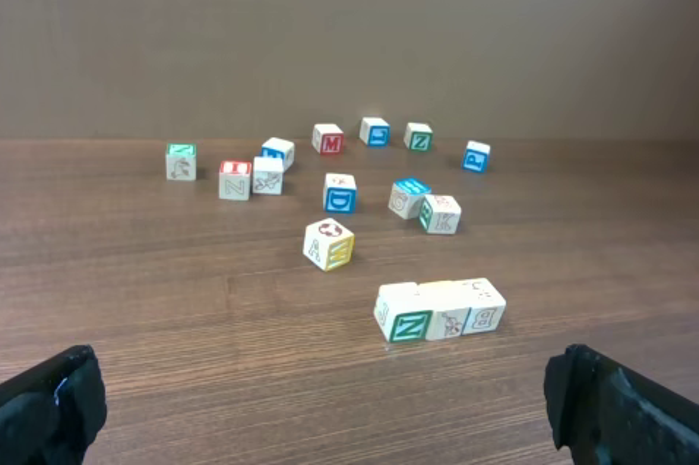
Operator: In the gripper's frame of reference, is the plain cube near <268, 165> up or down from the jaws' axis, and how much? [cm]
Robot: down by 10.9 centimeters
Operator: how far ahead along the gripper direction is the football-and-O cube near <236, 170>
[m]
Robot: around 0.373 meters
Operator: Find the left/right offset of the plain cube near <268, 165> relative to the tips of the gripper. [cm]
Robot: left by 6.7 centimeters
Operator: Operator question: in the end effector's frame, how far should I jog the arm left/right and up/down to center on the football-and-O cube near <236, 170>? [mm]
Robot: left by 98 millimeters; down by 109 millimeters
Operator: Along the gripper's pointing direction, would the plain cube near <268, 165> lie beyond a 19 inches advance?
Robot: no
